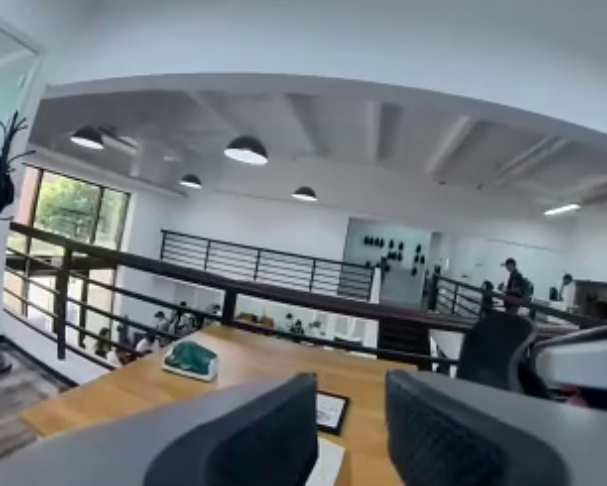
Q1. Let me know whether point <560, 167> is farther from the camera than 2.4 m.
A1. Yes.

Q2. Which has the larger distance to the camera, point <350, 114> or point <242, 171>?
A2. Point <242, 171>.

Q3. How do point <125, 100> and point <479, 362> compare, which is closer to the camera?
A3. Point <479, 362>.

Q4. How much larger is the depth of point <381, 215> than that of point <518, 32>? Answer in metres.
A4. Around 6.09 m.

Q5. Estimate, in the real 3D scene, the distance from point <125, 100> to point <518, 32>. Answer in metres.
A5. Around 6.30 m.

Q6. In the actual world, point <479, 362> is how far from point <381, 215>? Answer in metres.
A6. Around 6.83 m.

